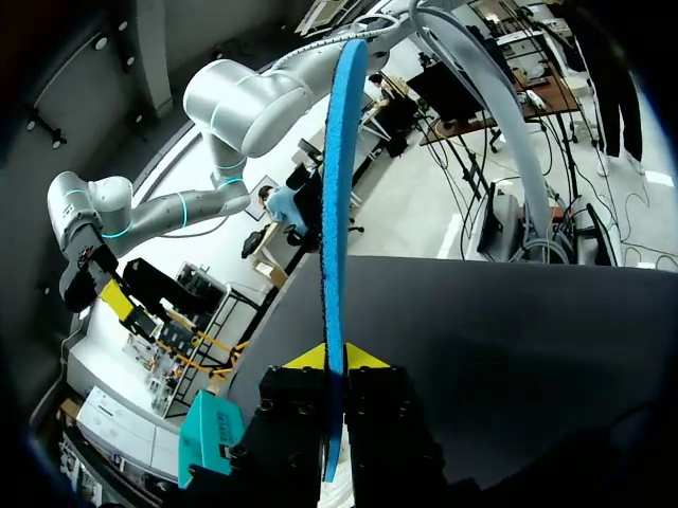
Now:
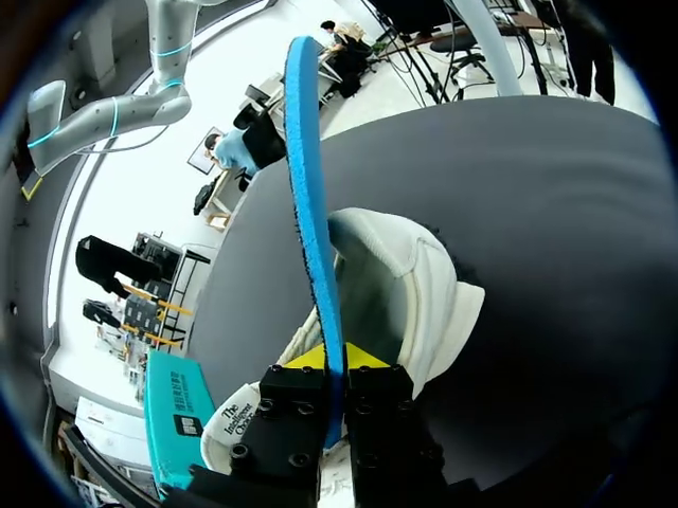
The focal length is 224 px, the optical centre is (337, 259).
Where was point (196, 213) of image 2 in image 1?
[244, 256]
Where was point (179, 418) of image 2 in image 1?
[222, 447]
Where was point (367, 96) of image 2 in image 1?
[413, 159]
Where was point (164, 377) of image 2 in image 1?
[212, 415]
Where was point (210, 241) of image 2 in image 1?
[254, 284]
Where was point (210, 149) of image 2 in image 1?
[262, 199]
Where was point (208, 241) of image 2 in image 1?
[252, 283]
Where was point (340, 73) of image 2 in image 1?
[388, 130]
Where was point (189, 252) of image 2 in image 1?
[232, 291]
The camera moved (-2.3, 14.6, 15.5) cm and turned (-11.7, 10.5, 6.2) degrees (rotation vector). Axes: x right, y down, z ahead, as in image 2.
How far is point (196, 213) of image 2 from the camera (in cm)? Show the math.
Match in image 1: (244, 256)
Lens distortion: too large to triangulate
Estimated depth ≈ 227.0 cm
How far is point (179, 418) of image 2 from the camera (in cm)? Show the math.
Match in image 1: (222, 447)
Lens distortion: too large to triangulate
Estimated depth ≈ 26.3 cm
